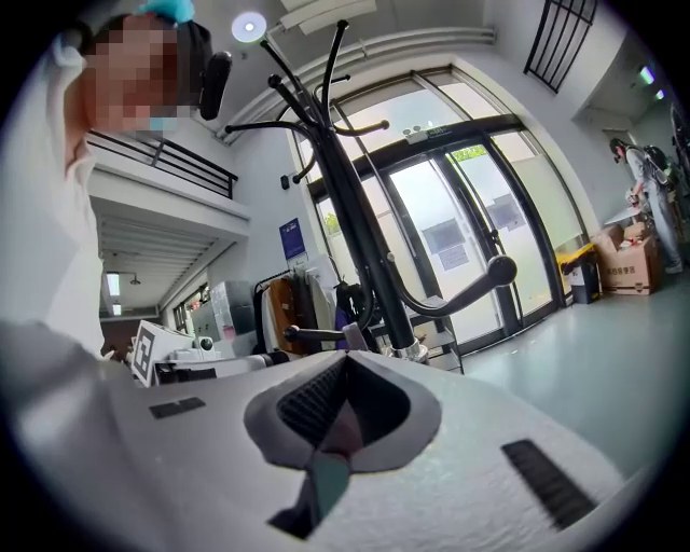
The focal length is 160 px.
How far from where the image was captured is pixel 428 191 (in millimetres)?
1726

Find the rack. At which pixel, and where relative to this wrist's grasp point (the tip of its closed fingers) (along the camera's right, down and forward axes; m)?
(361,237), offset (0.027, -0.097, 0.100)

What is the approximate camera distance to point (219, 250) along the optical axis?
2335 millimetres

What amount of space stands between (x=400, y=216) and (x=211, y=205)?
2.399 m

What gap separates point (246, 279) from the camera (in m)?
2.128

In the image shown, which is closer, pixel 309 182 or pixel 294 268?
pixel 294 268

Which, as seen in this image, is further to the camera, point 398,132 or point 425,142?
point 398,132

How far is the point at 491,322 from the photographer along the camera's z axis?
1434 mm

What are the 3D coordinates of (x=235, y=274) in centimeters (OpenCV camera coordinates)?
(-169.5, 4.3, 222.9)

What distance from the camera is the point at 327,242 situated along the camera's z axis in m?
2.035

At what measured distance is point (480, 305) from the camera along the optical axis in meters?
1.492

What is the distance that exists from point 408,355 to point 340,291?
128.8cm

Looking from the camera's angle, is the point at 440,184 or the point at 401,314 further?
the point at 440,184

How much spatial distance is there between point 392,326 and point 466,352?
2.015 meters

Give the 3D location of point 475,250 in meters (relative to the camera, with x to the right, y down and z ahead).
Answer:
(1.432, -0.231, 1.511)

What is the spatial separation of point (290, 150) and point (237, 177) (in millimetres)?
1227

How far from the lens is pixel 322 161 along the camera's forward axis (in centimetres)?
23.4

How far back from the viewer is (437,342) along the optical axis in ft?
4.340
